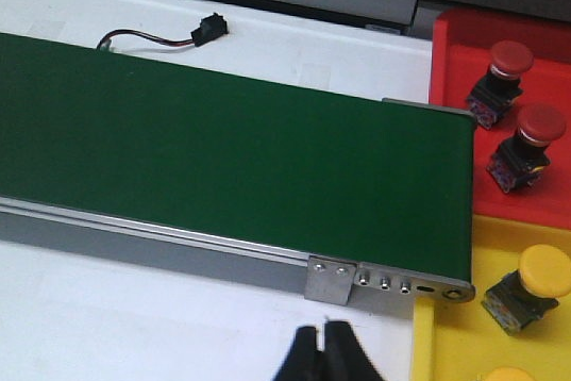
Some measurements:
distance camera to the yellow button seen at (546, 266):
35 cm
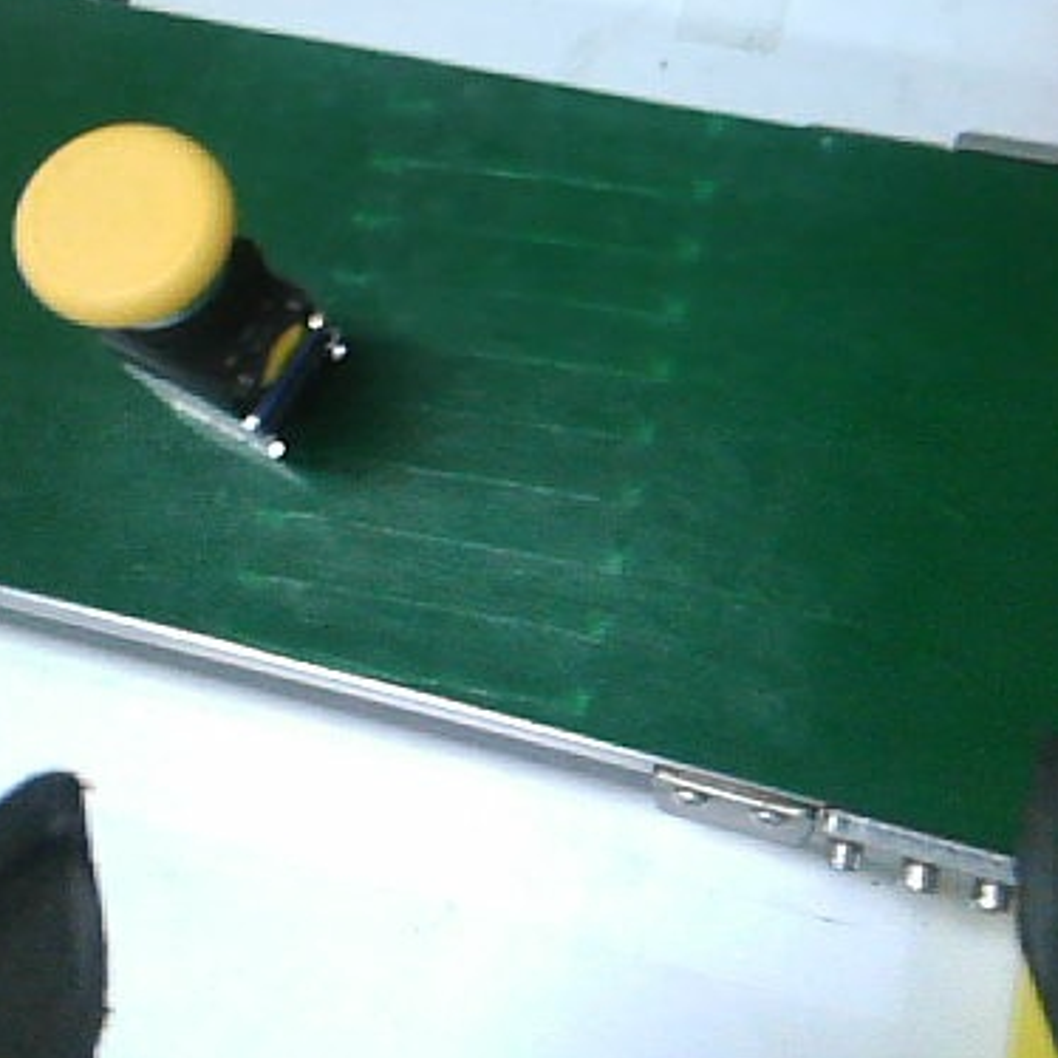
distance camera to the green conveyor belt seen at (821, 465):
29 cm
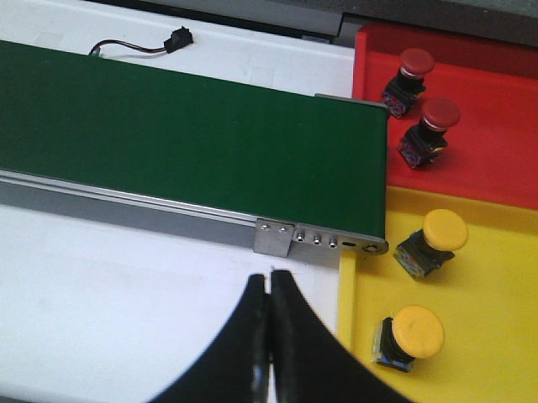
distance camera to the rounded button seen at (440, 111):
42 cm
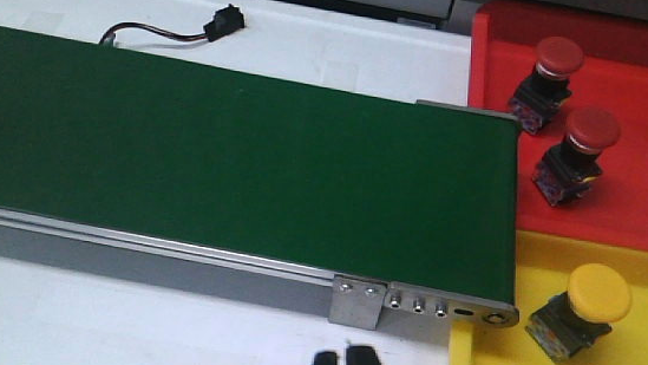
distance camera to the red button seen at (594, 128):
41 cm
